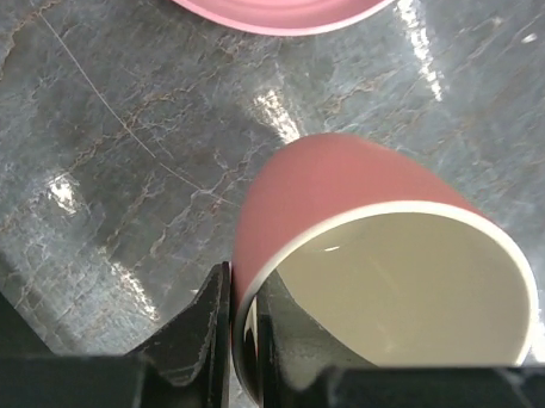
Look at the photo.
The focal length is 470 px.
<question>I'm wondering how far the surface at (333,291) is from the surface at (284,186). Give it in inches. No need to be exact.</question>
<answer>3</answer>
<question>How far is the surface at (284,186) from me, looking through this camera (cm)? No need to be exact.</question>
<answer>14</answer>
